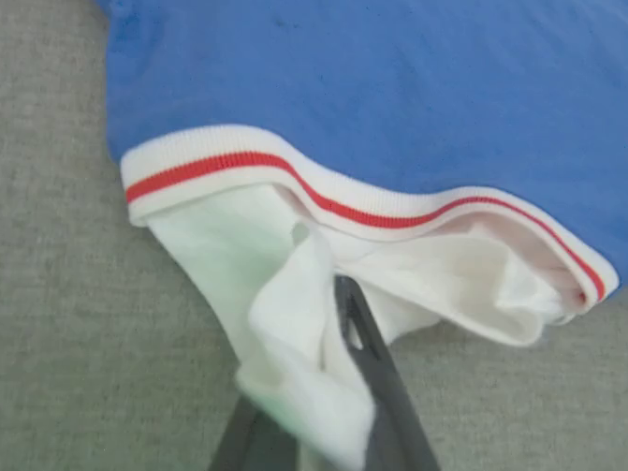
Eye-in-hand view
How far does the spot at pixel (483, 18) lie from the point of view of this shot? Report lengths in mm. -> 205 mm
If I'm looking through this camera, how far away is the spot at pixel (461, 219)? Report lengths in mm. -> 147 mm
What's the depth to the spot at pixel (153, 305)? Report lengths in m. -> 0.120 m
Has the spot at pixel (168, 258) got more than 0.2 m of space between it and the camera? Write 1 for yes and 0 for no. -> 0
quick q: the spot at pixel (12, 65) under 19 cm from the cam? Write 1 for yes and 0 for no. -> 1
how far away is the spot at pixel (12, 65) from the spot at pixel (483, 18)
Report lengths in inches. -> 7.3 in
